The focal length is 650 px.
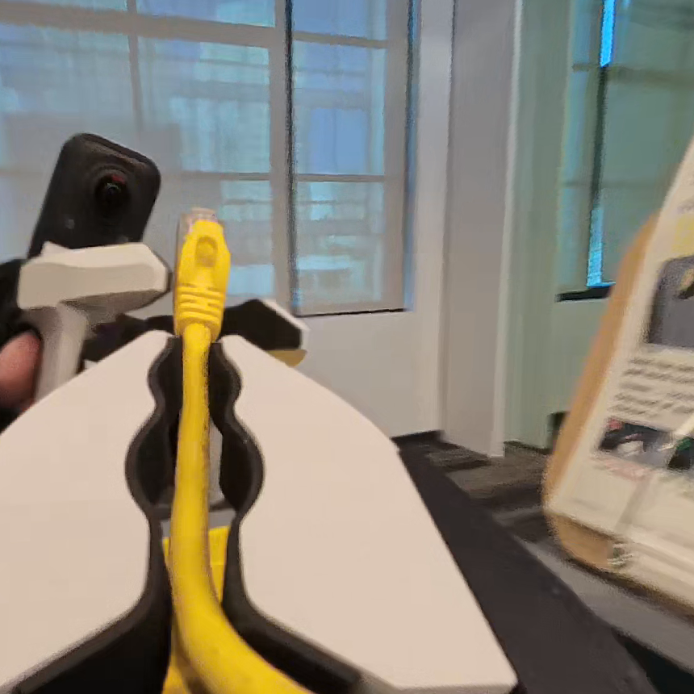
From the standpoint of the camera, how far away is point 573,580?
661 mm

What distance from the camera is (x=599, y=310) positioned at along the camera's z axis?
14.973ft

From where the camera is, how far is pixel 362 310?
143.56 inches

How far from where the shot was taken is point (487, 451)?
365.1 centimetres

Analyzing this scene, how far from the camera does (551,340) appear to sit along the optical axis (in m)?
3.773

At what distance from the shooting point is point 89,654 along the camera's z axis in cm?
6.1

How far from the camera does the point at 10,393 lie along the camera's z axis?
0.602 ft

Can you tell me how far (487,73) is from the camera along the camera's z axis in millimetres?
3519

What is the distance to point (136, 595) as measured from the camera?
69mm
